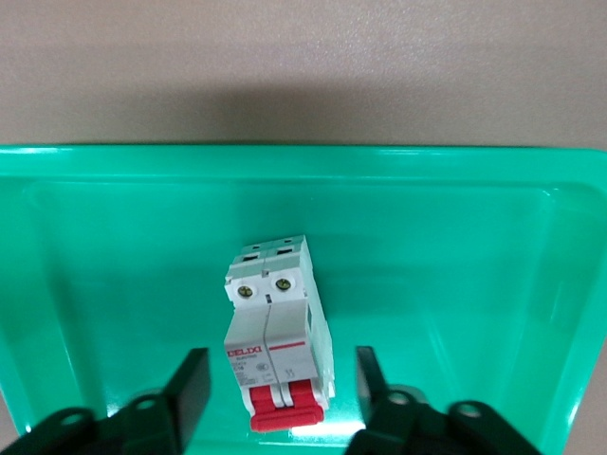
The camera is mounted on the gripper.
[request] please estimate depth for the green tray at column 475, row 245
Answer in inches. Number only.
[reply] 7.8
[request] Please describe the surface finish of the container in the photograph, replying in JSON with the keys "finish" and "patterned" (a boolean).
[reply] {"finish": "smooth and glossy", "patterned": false}
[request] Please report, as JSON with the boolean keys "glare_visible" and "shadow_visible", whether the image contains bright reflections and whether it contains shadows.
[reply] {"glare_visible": true, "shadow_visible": true}
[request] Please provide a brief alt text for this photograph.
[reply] White device with red switch in green tray
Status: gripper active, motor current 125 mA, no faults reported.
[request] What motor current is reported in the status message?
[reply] 125 mA
